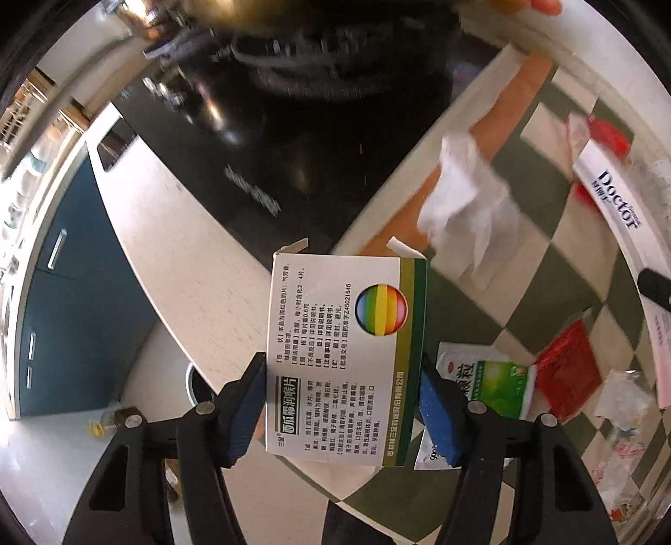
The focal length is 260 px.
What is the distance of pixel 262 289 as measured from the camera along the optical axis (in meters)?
0.180

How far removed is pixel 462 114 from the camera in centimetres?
17.6

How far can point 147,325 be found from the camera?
1017 millimetres

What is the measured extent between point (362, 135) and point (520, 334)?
18.7 cm

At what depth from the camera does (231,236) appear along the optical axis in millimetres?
195

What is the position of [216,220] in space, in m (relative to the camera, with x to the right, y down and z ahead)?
(-0.100, -0.045, 0.202)

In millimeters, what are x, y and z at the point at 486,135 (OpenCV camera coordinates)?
(123, -115, 168)

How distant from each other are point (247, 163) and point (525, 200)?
8.98 inches

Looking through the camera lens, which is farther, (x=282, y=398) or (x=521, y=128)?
(x=521, y=128)

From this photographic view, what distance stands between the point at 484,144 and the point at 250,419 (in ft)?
0.764

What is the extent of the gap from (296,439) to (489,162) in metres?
0.219

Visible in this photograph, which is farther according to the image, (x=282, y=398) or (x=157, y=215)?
(x=157, y=215)

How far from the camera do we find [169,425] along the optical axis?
6.3 cm

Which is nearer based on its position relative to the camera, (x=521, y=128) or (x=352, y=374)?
(x=352, y=374)

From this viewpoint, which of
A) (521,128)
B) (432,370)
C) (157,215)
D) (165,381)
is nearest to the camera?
(432,370)

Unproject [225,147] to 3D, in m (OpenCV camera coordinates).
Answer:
(-0.107, -0.123, 0.219)

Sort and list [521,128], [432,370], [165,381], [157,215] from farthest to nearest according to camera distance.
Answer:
1. [165,381]
2. [157,215]
3. [521,128]
4. [432,370]

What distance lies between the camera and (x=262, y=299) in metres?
0.178

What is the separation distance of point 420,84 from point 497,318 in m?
0.214

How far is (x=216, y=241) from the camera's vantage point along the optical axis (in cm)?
19.7

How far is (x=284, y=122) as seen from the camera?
209mm

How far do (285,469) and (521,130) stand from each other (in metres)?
1.191

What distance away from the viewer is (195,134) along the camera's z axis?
0.237m
